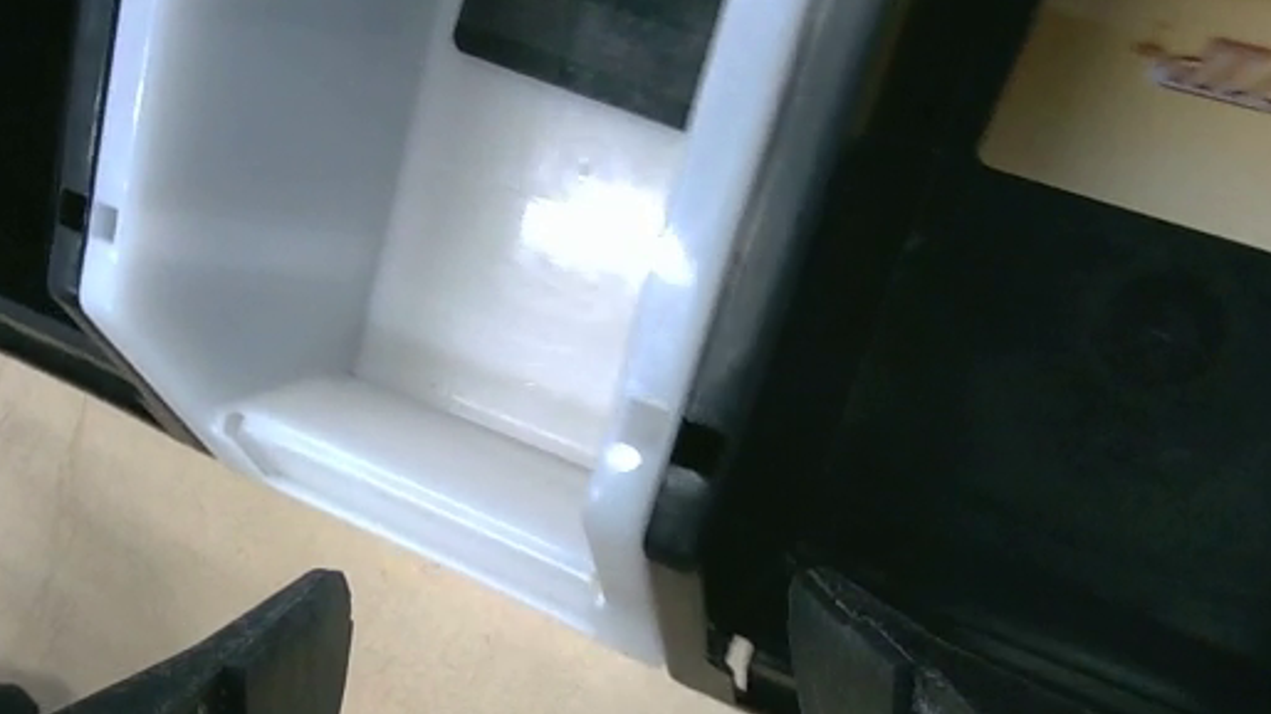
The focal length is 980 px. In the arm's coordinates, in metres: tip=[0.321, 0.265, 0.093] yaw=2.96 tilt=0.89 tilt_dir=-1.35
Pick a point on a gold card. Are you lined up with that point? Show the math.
Gold card: pixel (1183, 70)
Spot straight below the gripper: (720, 525)
Gap right in the picture ≈ 0.087 m
Gap up in the picture ≈ 0.087 m
Picture right, in the arm's axes = (cos(yaw), sin(yaw)) = (cos(2.96), sin(2.96)) = (-0.984, 0.181)
Picture up, in the arm's axes = (-sin(yaw), cos(yaw)) = (-0.181, -0.984)
Move = gap right × picture right + gap up × picture up = 0.087 × (-0.984, 0.181) + 0.087 × (-0.181, -0.984) = (-0.101, -0.070) m
Goal = tip + move = (0.321, 0.265) + (-0.101, -0.070) = (0.220, 0.195) m
Length of the move = √((-0.101)² + (-0.070)²) = 0.123 m
Lined up (within 0.02 m)? 0.123 ≥ 0.02, so no
